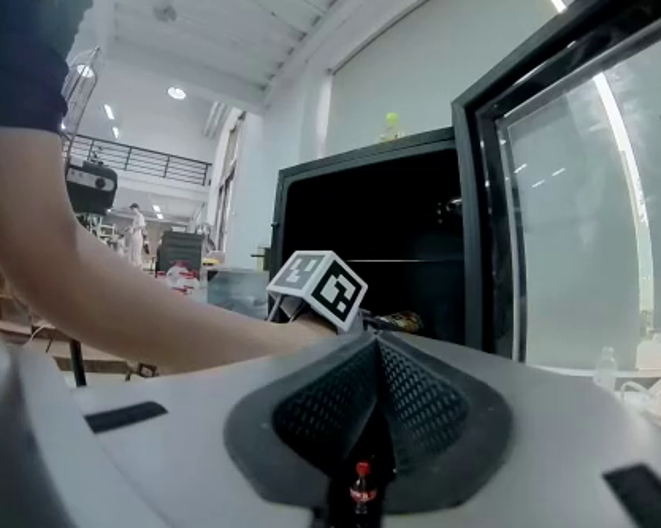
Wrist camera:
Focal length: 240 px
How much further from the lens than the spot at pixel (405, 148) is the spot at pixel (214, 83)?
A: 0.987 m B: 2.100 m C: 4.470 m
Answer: B: 2.100 m
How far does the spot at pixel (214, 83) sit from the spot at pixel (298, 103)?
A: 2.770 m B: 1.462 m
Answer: B: 1.462 m
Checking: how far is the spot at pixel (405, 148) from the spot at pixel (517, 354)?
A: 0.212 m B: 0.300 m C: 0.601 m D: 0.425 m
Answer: B: 0.300 m
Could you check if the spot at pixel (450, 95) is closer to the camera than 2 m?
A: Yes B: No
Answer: A: Yes
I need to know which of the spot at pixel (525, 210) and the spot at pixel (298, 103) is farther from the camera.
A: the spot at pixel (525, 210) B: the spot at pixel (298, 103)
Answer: B: the spot at pixel (298, 103)
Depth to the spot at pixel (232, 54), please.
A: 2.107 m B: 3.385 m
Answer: A: 2.107 m
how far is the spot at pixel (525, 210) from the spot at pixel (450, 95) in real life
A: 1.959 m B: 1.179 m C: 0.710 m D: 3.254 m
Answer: B: 1.179 m
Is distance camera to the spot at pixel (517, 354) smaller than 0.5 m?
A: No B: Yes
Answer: B: Yes
